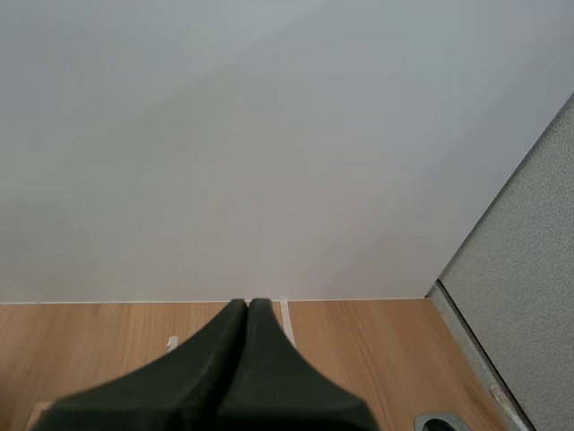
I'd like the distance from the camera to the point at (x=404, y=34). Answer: I'd say 30.9 cm.
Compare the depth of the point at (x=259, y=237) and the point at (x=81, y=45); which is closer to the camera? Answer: The point at (x=81, y=45) is closer.
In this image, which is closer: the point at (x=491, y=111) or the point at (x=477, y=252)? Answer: The point at (x=491, y=111), by the look of it.
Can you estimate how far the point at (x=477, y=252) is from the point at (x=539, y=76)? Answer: My estimate is 25.5 cm.
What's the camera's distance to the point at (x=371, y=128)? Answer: 37.0 cm from the camera.
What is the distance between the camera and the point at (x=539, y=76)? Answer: It's 35.9 cm away.
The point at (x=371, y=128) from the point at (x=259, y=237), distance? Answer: Just about 19.4 cm.
